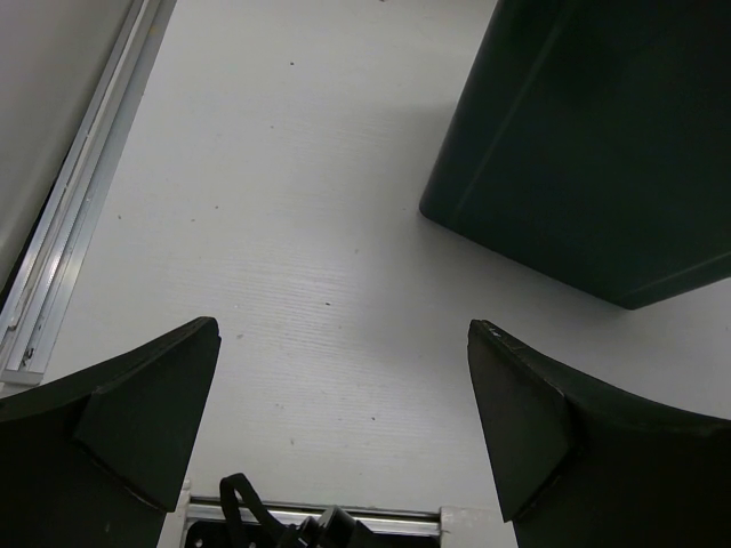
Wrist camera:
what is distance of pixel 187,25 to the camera 0.548 metres
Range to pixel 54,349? 0.382 metres
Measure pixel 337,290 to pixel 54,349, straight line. 0.253 metres
